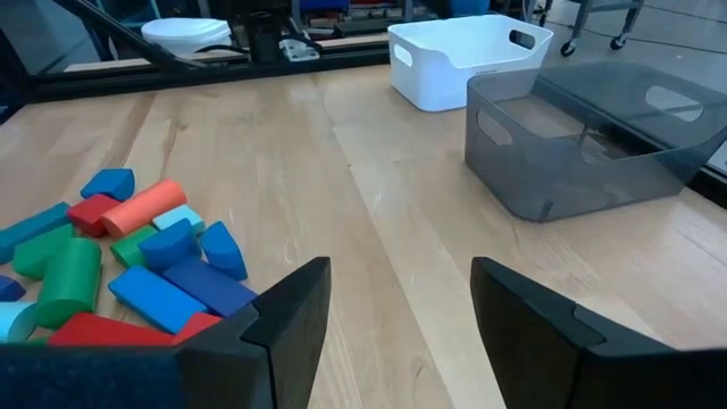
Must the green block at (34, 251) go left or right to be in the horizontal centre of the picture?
right

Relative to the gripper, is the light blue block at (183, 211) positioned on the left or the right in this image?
left

